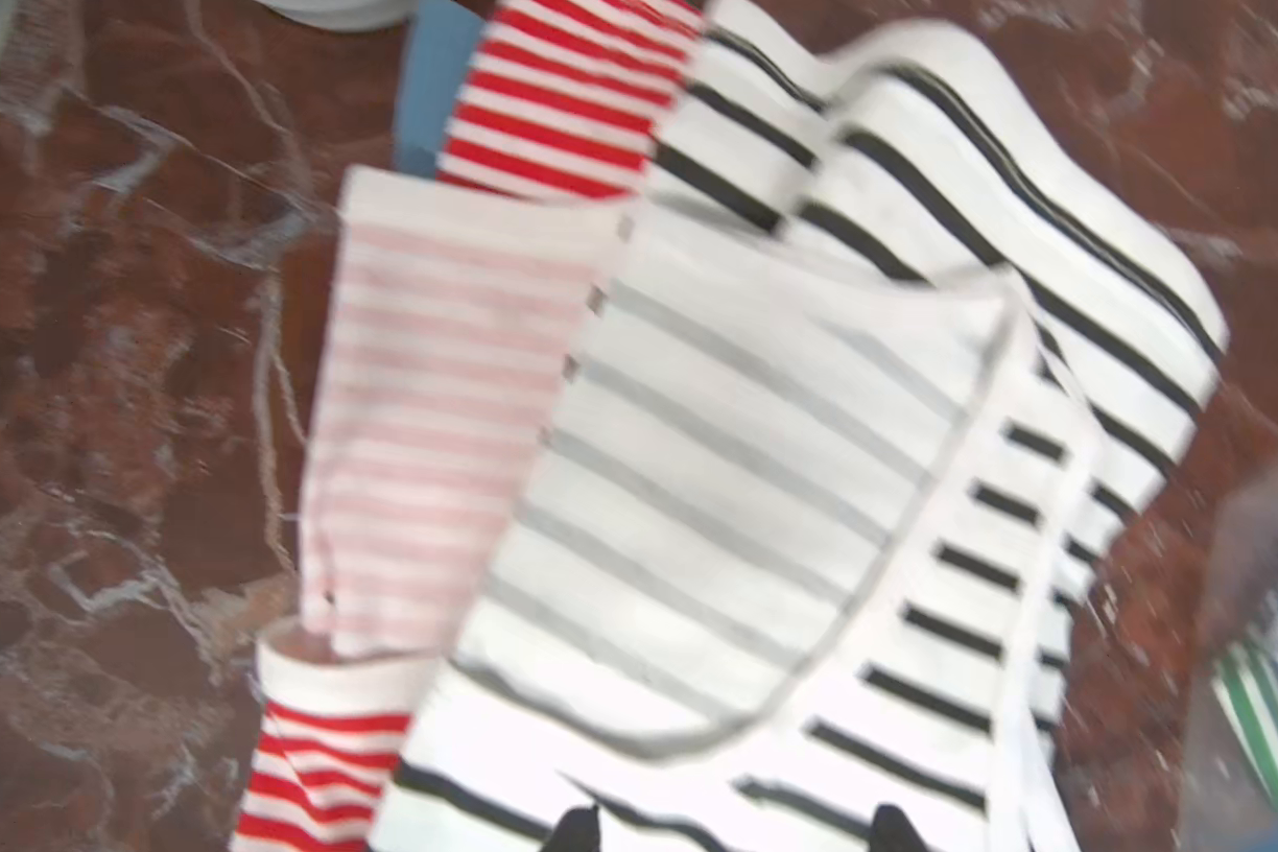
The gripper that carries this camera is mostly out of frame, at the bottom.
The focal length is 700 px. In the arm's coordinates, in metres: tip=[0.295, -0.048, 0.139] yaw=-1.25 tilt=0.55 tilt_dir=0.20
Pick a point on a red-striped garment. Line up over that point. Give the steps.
Red-striped garment: pixel (568, 77)
Spot straight below the gripper: (708, 688)
Gap right in the image ≈ -0.038 m
Gap up in the image ≈ 0.152 m
Image right, in the arm's axes = (cos(yaw), sin(yaw)) = (cos(-1.25), sin(-1.25)) = (0.315, -0.949)
Image up, in the arm's axes = (-sin(yaw), cos(yaw)) = (0.949, 0.315)
Move = gap right · image right + gap up · image up = -0.038 · (0.315, -0.949) + 0.152 · (0.949, 0.315) = (0.132, 0.084) m
Goal = tip + move = (0.295, -0.048) + (0.132, 0.084) = (0.427, 0.036) m
Distance to move = √(0.132² + 0.084²) = 0.156 m
Already lined up (within 0.02 m)? 0.156 ≥ 0.02, so no
